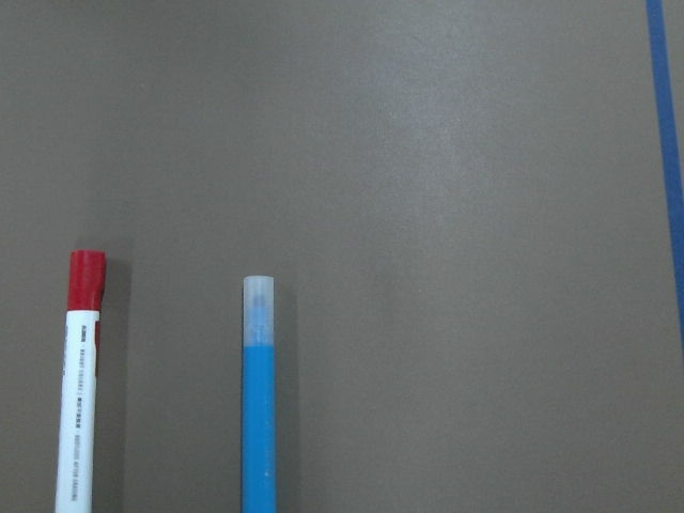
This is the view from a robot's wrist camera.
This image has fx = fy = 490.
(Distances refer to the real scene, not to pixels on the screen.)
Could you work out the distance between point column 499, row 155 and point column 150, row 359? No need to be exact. 9 inches
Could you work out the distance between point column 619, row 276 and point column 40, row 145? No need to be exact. 13 inches
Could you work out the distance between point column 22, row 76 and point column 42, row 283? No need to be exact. 5 inches
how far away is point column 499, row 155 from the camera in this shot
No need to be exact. 11 inches
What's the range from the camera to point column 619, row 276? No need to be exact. 11 inches
